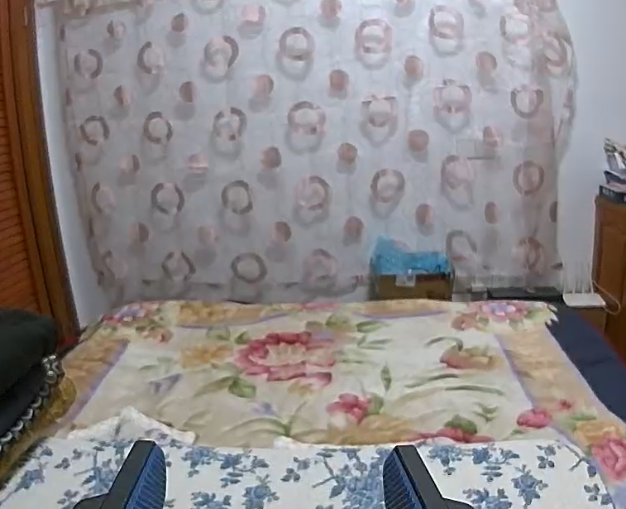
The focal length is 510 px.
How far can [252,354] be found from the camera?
1.294 metres

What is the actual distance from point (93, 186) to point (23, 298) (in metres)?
1.120

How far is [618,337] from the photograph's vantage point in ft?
6.187

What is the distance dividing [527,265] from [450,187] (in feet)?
1.603

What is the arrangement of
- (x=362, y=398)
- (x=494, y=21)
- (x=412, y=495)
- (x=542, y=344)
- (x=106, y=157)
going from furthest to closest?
(x=106, y=157) > (x=494, y=21) > (x=542, y=344) > (x=362, y=398) > (x=412, y=495)

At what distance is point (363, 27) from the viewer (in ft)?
6.571

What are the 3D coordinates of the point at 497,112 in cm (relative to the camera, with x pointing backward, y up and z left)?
(-200.9, 61.3, -78.1)

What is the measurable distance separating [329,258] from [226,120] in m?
0.753

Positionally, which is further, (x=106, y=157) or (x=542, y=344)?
(x=106, y=157)

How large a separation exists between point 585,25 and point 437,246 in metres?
1.261

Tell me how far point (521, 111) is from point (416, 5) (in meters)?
0.620

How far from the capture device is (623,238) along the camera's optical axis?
1.839m

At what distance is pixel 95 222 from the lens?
2.292 m

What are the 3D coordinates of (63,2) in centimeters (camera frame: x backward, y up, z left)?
(-203.3, 125.9, 115.8)

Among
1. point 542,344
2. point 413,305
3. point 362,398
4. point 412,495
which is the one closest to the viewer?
point 412,495

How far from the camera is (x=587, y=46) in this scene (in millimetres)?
1915

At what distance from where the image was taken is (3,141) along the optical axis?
3.882 ft

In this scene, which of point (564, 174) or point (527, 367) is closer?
point (527, 367)

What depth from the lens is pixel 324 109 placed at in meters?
2.104

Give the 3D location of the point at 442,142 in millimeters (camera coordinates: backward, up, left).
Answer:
(-2091, 482, -549)

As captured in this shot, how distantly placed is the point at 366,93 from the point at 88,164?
1.308 metres

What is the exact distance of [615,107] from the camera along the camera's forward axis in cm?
197.2

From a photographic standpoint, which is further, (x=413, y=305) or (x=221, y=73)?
(x=221, y=73)
